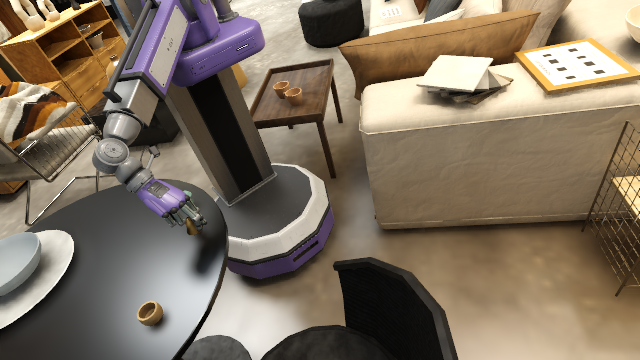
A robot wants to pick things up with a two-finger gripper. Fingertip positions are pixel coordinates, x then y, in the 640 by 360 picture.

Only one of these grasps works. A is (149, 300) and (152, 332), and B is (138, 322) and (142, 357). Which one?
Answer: A

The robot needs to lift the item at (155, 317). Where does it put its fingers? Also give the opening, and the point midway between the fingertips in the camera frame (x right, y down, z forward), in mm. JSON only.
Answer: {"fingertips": [[138, 329], [165, 302]], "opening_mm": 68, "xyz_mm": [-350, 282, 747]}

